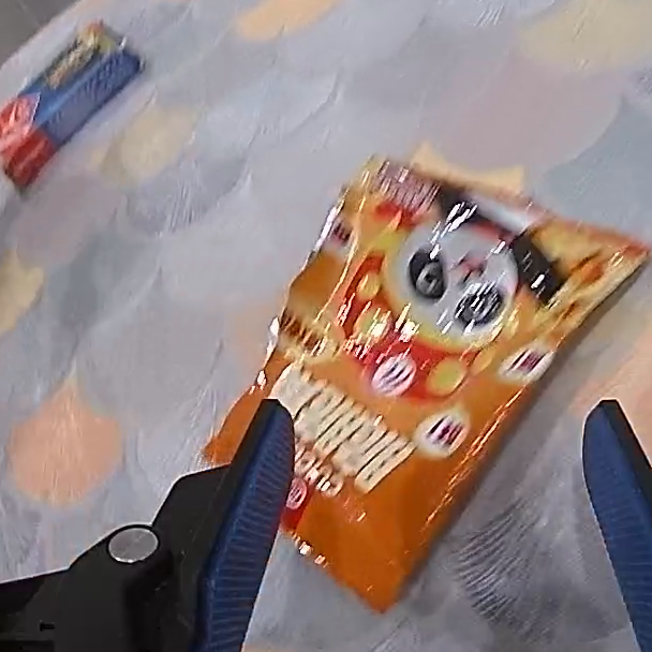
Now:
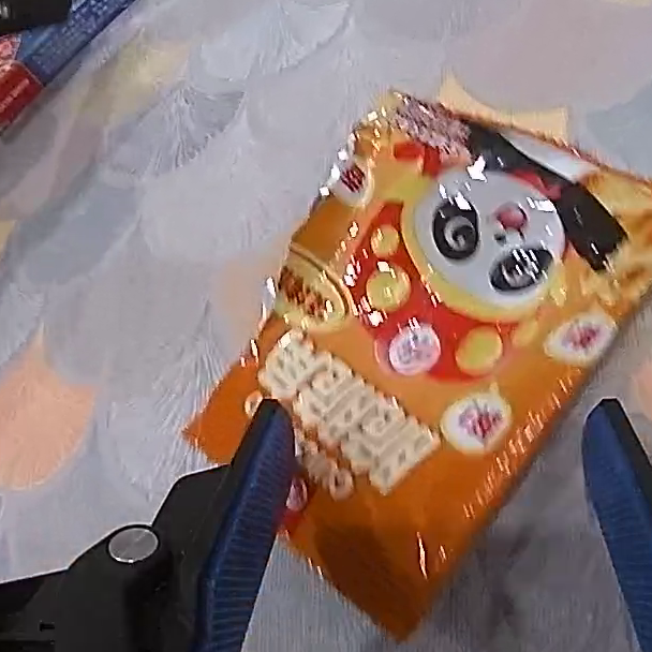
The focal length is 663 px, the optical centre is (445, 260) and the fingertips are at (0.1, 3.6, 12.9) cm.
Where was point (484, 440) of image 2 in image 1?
[449, 447]
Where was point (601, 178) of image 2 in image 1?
[546, 228]
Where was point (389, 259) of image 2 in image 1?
[372, 301]
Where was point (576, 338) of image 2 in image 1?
[523, 363]
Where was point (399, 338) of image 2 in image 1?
[380, 366]
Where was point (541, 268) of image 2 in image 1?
[496, 305]
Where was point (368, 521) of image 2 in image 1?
[355, 516]
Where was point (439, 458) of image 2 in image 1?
[412, 463]
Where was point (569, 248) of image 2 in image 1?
[521, 287]
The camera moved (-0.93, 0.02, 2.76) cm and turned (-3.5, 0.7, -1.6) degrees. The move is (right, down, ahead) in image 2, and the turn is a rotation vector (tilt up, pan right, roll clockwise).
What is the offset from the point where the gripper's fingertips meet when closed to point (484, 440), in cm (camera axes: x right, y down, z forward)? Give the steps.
Match in image 1: (449, 447)
Lens distortion: small
With the camera's turn undone = (449, 447) rotated by (3.5, -0.7, 1.6) degrees = (436, 404)
Parallax in x = 436 − 484 = -48 px
Pixels from centre = 436 − 445 = -9 px
Depth = (focal length × move right − pixels from centre × move ahead) / parallax = (663 × (-0.93) − (-9) × 2.76) / (-48) = (-616.59 − (-24.84)) / (-48) = -591.75 / (-48) = 12.3 cm
Right of the camera = (x − centre x) × depth / focal length = (484 − 445) × 12.3 / 663 = 0.7 cm
Down from the camera = (y − centre y) × depth / focal length = (440 − 260) × 12.3 / 663 = 3.3 cm
From the fingertips = (right, down, depth) − fingertips = (0.7, 3.3, 12.3) − (0.1, 3.6, 12.9) = (0.6, -0.3, -0.6) cm
Would closing now pinch that exact spot? yes
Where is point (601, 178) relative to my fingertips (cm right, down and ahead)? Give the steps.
Match in image 1: (546, 228)
Lens distortion: small
With the camera's turn undone = (546, 228) rotated by (3.5, -0.7, 1.6) degrees = (540, 190)
Parallax in x = 540 − 601 = -61 px
Pixels from centre = 540 − 445 = 95 px
Depth = (focal length × move right − pixels from centre × move ahead) / parallax = (663 × (-0.93) − 95 × 2.76) / (-61) = (-616.59 − 262.2) / (-61) = -878.79 / (-61) = 14.4 cm
Right of the camera = (x − centre x) × depth / focal length = (601 − 445) × 14.4 / 663 = 3.4 cm
Down from the camera = (y − centre y) × depth / focal length = (178 − 260) × 14.4 / 663 = -1.8 cm
From the fingertips = (right, down, depth) − fingertips = (3.4, -1.8, 14.4) − (0.1, 3.6, 12.9) = (3.3, -5.4, 1.5) cm
Would closing now pinch that exact spot? no
